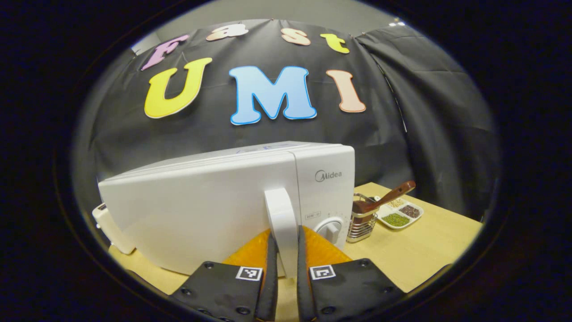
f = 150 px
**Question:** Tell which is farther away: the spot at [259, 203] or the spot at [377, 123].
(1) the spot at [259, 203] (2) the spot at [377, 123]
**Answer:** (2)

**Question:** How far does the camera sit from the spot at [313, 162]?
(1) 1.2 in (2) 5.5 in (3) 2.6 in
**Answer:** (2)

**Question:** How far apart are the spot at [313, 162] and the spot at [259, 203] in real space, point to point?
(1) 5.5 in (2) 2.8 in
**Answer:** (2)

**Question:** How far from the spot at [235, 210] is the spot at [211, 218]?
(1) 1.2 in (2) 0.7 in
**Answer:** (1)

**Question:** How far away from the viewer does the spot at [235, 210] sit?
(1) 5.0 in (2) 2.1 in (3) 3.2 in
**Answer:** (1)

